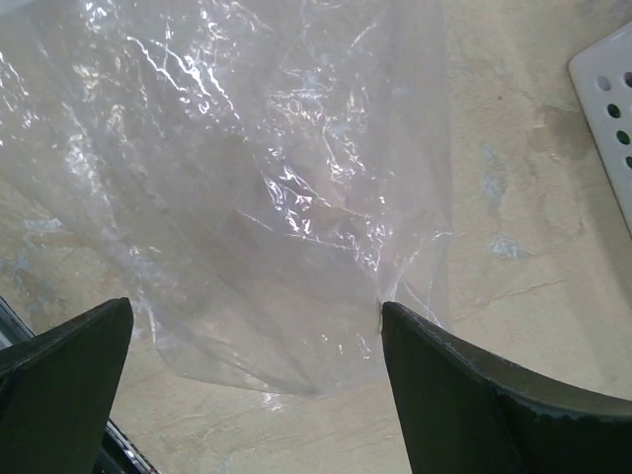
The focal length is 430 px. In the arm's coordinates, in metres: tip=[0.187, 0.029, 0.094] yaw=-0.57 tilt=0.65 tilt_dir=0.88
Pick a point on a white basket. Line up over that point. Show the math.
White basket: pixel (629, 71)
Going straight down, the gripper lands at: (247, 251)
Error right in the image ≈ 0.170 m
Error up in the image ≈ 0.091 m
Image right, in the arm's axes = (cos(yaw), sin(yaw)) = (cos(-0.57), sin(-0.57)) = (0.842, -0.540)
Image up, in the arm's axes = (-sin(yaw), cos(yaw)) = (0.540, 0.842)
Move = error right × image right + error up × image up = 0.170 × (0.842, -0.540) + 0.091 × (0.540, 0.842) = (0.192, -0.015) m
Goal = tip + move = (0.187, 0.029) + (0.192, -0.015) = (0.379, 0.014) m
Distance to move = √(0.192² + (-0.015)²) = 0.193 m
Lined up to begin with (within 0.02 m)? 0.193 ≥ 0.02, so no
